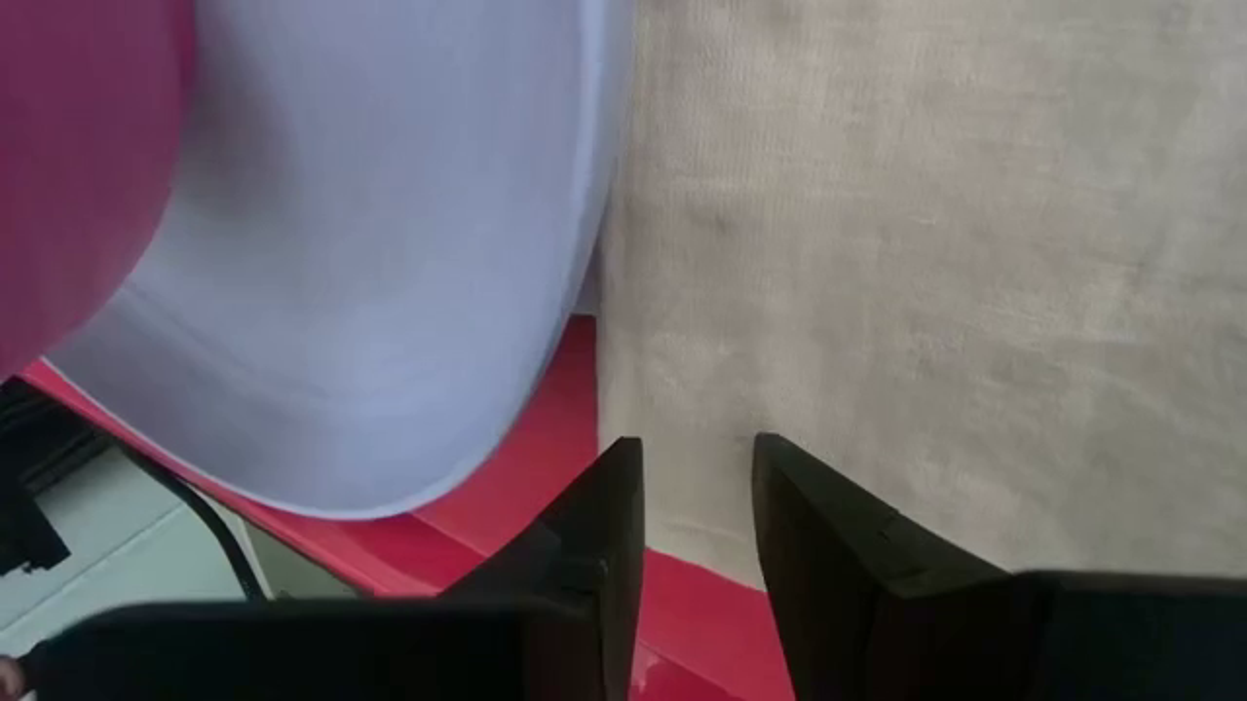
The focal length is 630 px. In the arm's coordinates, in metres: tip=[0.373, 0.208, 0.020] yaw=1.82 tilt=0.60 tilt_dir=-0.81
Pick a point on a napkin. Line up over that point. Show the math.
Napkin: pixel (916, 256)
Going straight down, the gripper lands at: (726, 416)
Error right in the picture ~ 0.023 m
Error up in the picture ~ 0.038 m
Picture right, in the arm's axes = (cos(yaw), sin(yaw)) = (cos(1.82), sin(1.82)) = (-0.247, 0.969)
Picture up, in the arm's axes = (-sin(yaw), cos(yaw)) = (-0.969, -0.247)
Move = error right * picture right + error up * picture up = 0.023 * (-0.247, 0.969) + 0.038 * (-0.969, -0.247) = (-0.043, 0.013) m
Target = tip + move = (0.373, 0.208) + (-0.043, 0.013) = (0.330, 0.221) m
Distance to move = sqrt((-0.043)**2 + 0.013**2) = 0.045 m
Already lined up (within 0.02 m)? 0.045 >= 0.02, so no
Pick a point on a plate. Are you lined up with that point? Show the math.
Plate: pixel (392, 256)
Going straight down, the gripper lands at: (726, 416)
Error right in the picture ~ -0.078 m
Error up in the picture ~ 0.016 m
Picture right, in the arm's axes = (cos(yaw), sin(yaw)) = (cos(1.82), sin(1.82)) = (-0.247, 0.969)
Picture up, in the arm's axes = (-sin(yaw), cos(yaw)) = (-0.969, -0.247)
Move = error right * picture right + error up * picture up = -0.078 * (-0.247, 0.969) + 0.016 * (-0.969, -0.247) = (0.004, -0.080) m
Target = tip + move = (0.373, 0.208) + (0.004, -0.080) = (0.377, 0.128) m
Distance to move = sqrt(0.004**2 + (-0.080)**2) = 0.080 m
Lined up (within 0.02 m)? 0.080 >= 0.02, so no
